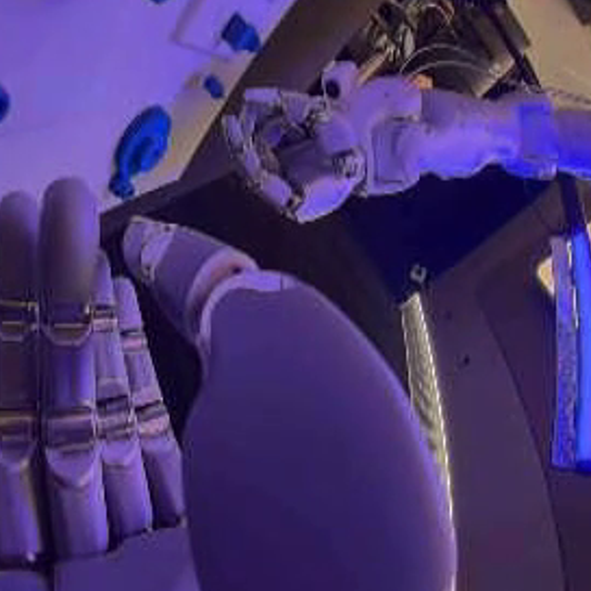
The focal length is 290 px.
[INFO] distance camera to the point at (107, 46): 126 mm
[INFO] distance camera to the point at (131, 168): 225 mm
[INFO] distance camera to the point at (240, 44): 216 mm
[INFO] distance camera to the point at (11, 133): 97 mm
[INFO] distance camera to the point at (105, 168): 208 mm
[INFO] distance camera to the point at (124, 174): 223 mm
